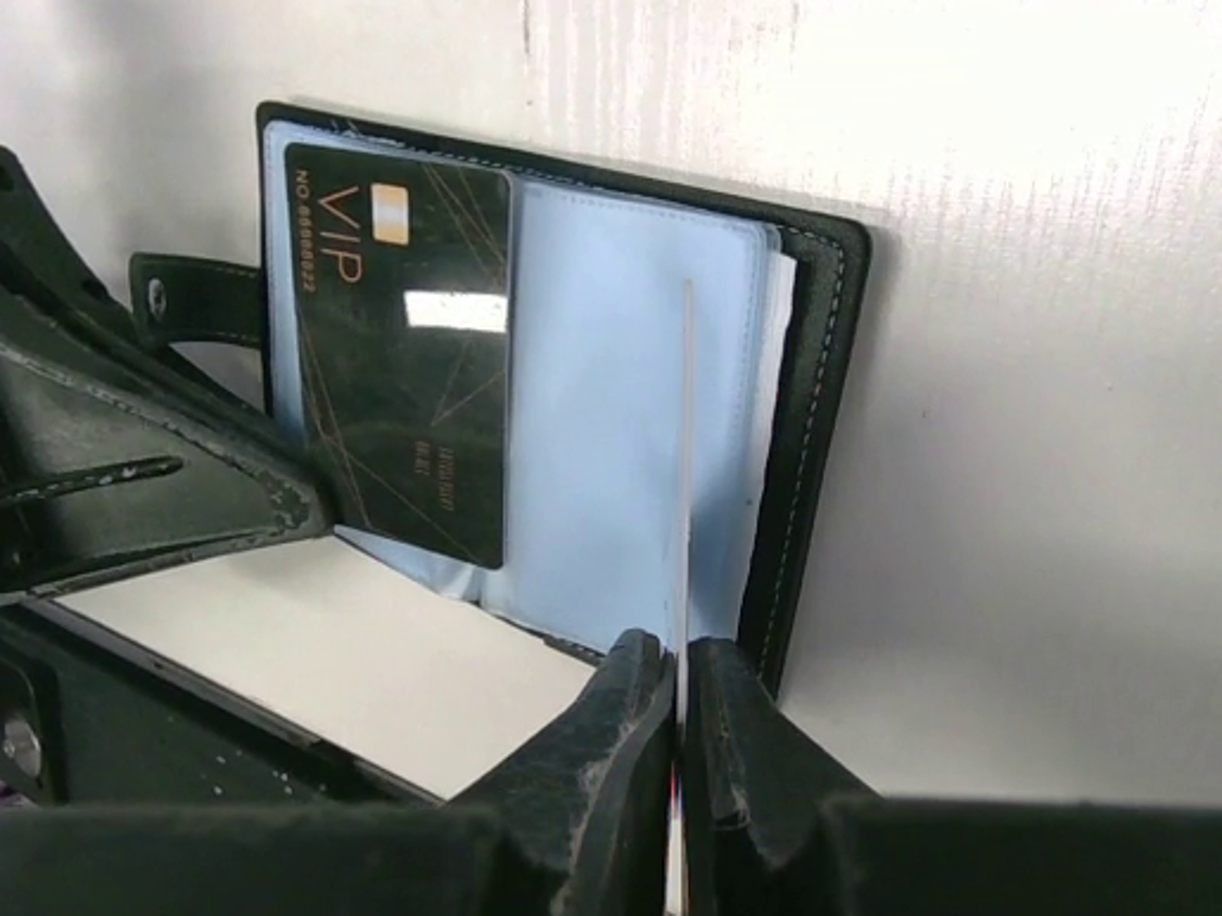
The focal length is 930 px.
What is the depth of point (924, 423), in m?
0.159
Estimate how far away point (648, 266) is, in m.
0.168
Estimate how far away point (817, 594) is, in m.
0.178
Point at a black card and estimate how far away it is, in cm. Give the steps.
Location: (402, 240)
Edge pixels: (397, 160), (397, 537)
Size in the image = 537 - 160 = 377 px
True size ≈ 8.2 cm
Depth = focal length · true size / size in the image = 930 · 8.2 / 377 = 20.2 cm
